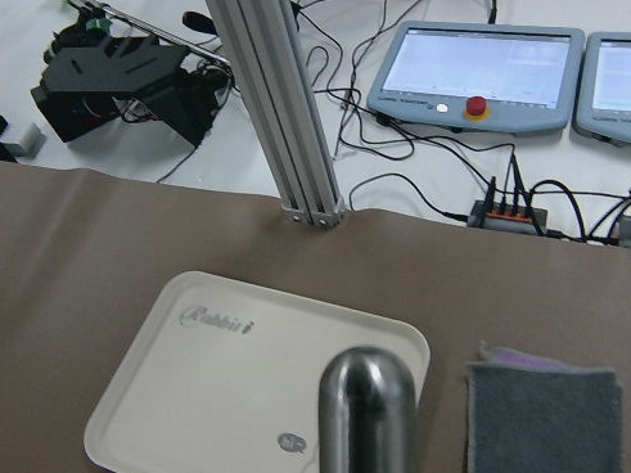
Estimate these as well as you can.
Judging by eye, the spot at (103, 57) is 0.965 metres from the camera.
The distance between the lens and the spot at (418, 251) is 0.652 metres.
The spot at (320, 280) appears at a camera distance of 0.655 metres.
Between the spot at (158, 354) and the spot at (463, 53), the one closer to the camera is the spot at (158, 354).
The spot at (153, 149) lies at roughly 0.995 metres from the camera.
The distance from the camera to the spot at (262, 248) is 0.695 metres.
A straight line from the spot at (418, 251) to the spot at (262, 248) would be 0.179 metres long.
